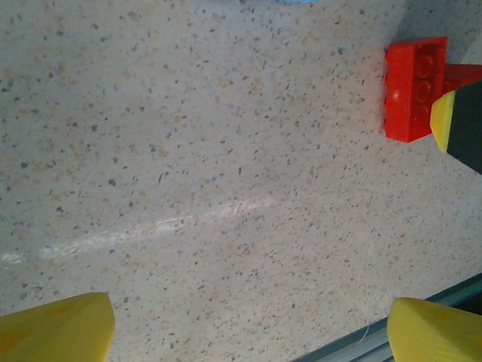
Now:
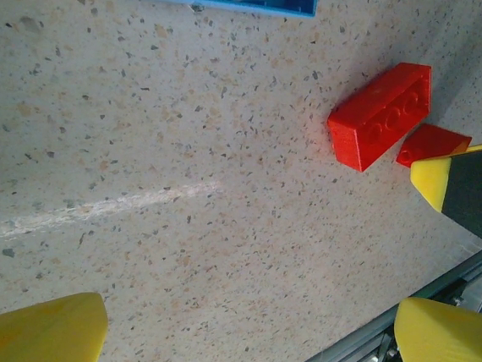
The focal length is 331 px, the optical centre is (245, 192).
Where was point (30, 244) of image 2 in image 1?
[125, 178]
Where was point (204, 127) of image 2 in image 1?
[250, 92]
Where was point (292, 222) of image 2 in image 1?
[328, 183]
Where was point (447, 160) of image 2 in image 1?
moved
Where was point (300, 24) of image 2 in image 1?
[324, 9]
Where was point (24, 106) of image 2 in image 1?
[127, 73]
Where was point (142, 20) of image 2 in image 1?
[204, 10]
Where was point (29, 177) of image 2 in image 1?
[127, 125]
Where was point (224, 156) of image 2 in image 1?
[267, 117]
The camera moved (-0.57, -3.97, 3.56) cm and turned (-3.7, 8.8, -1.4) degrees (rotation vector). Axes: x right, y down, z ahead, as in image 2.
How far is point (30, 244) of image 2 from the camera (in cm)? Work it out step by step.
Match in image 1: (125, 178)
Lens distortion: small
Without the rotation = (125, 178) rotated by (3.7, -8.8, 1.4) degrees = (63, 151)
Parallax in y = 151 − 244 = -93 px
Pixels from centre = 151 − 192 = -41 px
Depth = (focal length × move down − pixels from centre × move ahead) ÷ parallax = (331 × (-3.97) − (-41) × 3.56) ÷ (-93) = (-1314.07 − (-145.96)) ÷ (-93) = -1168.11 ÷ (-93) = 12.6 cm
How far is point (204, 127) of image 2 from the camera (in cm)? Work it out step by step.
Match in image 1: (250, 92)
Lens distortion: small
Without the rotation = (250, 92) rotated by (3.7, -8.8, 1.4) degrees = (201, 67)
Parallax in y = 67 − 127 = -60 px
Pixels from centre = 67 − 192 = -125 px
Depth = (focal length × move down − pixels from centre × move ahead) ÷ parallax = (331 × (-3.97) − (-125) × 3.56) ÷ (-60) = (-1314.07 − (-445)) ÷ (-60) = -869.07 ÷ (-60) = 14.5 cm
